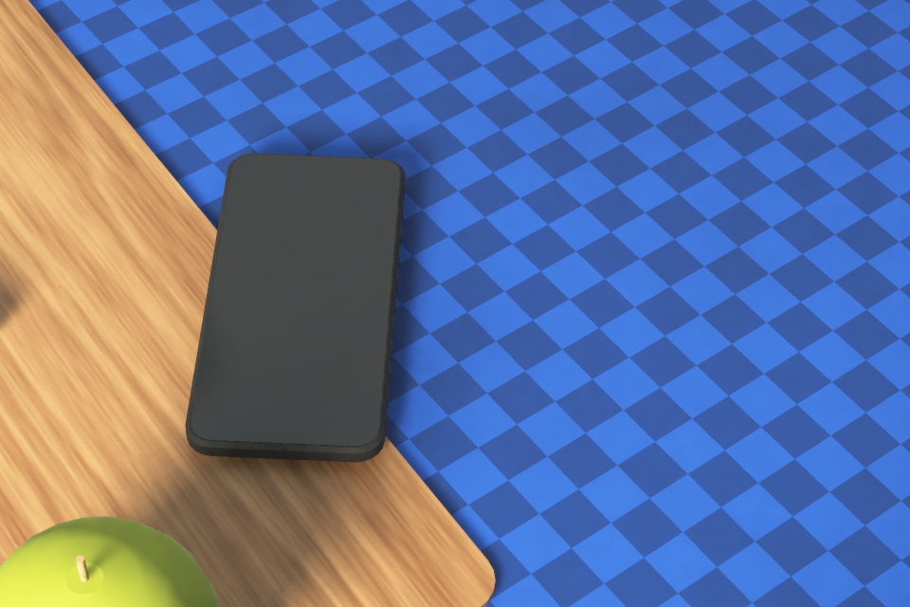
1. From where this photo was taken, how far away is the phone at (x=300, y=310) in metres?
0.718 m or so.
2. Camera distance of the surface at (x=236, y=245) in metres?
Close to 0.739 m.
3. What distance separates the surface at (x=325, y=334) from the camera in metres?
Estimated at 0.711 m.
